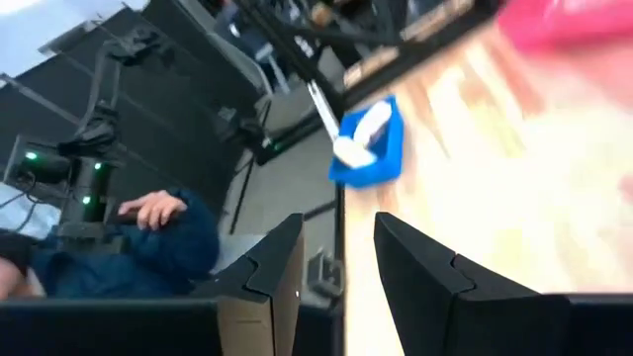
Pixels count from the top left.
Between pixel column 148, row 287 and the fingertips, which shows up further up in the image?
the fingertips
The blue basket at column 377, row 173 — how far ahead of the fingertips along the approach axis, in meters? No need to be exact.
approximately 0.39 m
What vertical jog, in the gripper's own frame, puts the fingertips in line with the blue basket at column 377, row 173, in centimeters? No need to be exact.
down: 12 cm
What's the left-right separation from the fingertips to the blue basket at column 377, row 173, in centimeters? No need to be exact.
right: 9 cm
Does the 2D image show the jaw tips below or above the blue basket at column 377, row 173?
below
